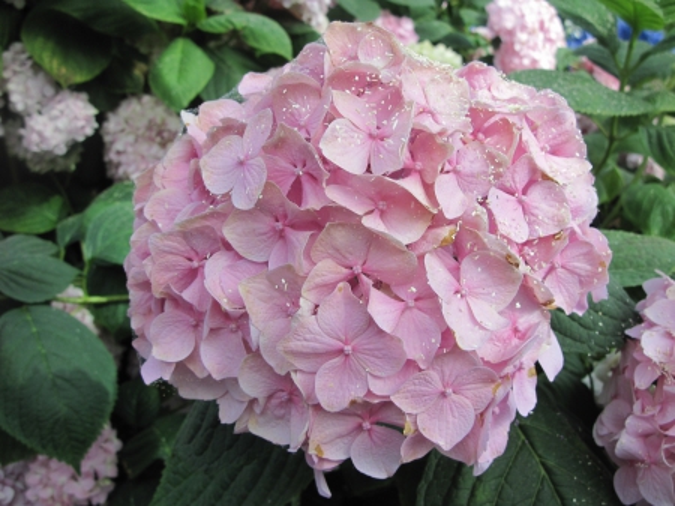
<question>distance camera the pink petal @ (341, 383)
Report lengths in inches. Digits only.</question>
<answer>14</answer>
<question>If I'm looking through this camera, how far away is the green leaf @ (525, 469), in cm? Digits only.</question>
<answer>46</answer>
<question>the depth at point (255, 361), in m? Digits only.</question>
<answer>0.38</answer>
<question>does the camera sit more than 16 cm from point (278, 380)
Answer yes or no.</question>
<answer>Yes.</answer>
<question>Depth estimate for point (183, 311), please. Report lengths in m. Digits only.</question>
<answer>0.40</answer>
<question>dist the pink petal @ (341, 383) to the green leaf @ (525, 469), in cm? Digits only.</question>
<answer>14</answer>
